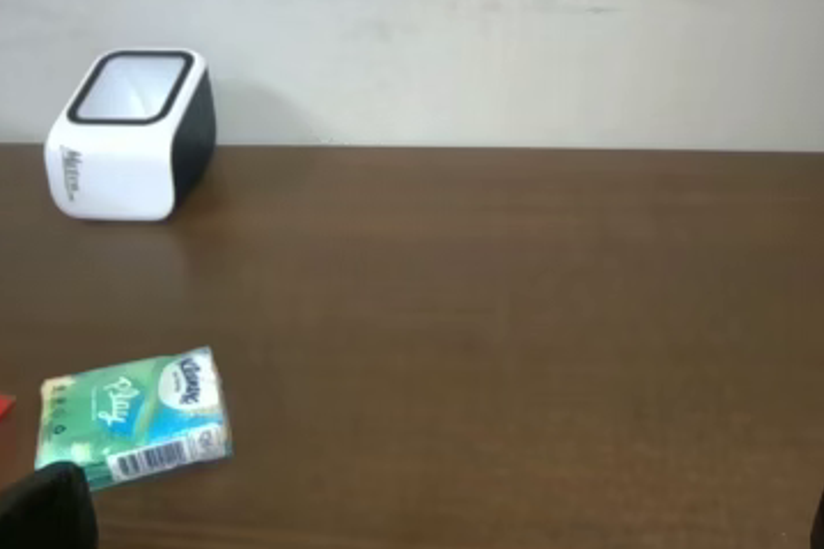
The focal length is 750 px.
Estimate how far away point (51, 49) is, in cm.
61.4
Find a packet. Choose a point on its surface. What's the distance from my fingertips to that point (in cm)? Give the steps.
Where the fingertips would meet: pixel (448, 505), depth: about 9.5 cm
Packet: pixel (131, 421), depth: about 31.2 cm
Ahead = object depth - fingertip depth = 31.2 - 9.5 = 21.7 cm
Right of the fingertips: about -13.4 cm
Down from the fingertips: about 4.5 cm
Straight-line distance = sqrt(ahead^2 + right^2 + down^2) = sqrt(21.7^2 + (-13.4)^2 + 4.5^2) = 25.9 cm
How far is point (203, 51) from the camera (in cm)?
60.9
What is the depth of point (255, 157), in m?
0.616
